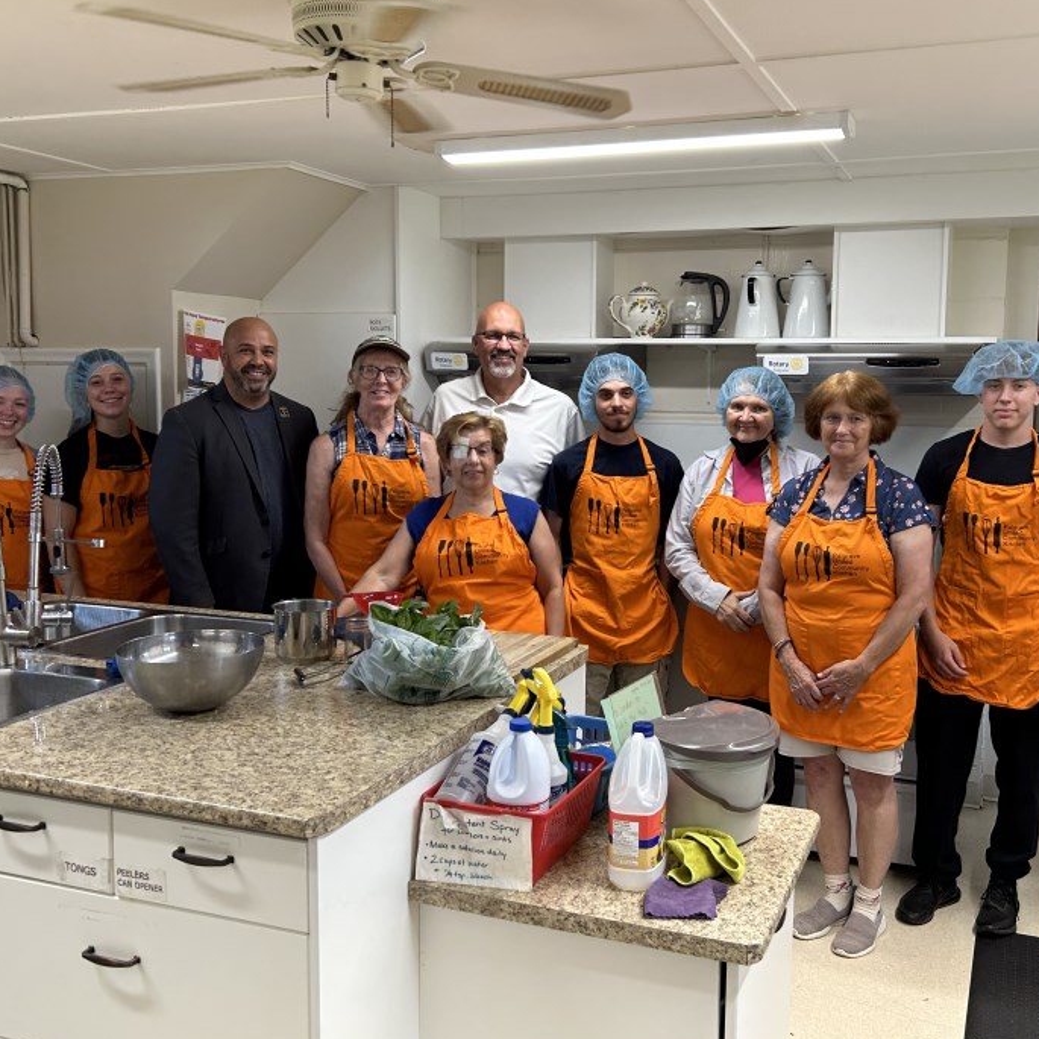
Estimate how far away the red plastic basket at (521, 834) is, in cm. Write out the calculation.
Opposite edges: (415, 856), (594, 811)
True size ≈ 29.7 cm
Apparent size = √((594 − 415)² + (856 − 811)²) = 185 px
Focal length ≈ 1110 px
Distance from the camera = focal length × true size ÷ apparent size = 1110 × 29.7 ÷ 185 = 178.2 cm
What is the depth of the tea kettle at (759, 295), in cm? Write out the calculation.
Opposite edges: (757, 260), (756, 339)
True size ≈ 27.3 cm
Apparent size = √((757 − 756)² + (339 − 260)²) = 79 px
Distance from the camera = focal length × true size ÷ apparent size = 1110 × 27.3 ÷ 79 = 383.6 cm
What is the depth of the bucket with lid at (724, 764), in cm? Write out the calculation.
Opposite edges: (737, 704), (738, 844)
True size ≈ 22.3 cm
Apparent size = √((738 − 737)² + (844 − 704)²) = 140 px
Distance from the camera = focal length × true size ÷ apparent size = 1110 × 22.3 ÷ 140 = 176.8 cm
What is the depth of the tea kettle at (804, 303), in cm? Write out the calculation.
Opposite edges: (805, 259), (808, 339)
True size ≈ 27.1 cm
Apparent size = √((808 − 805)² + (339 − 259)²) = 80 px
Distance from the camera = focal length × true size ÷ apparent size = 1110 × 27.1 ÷ 80 = 376.0 cm
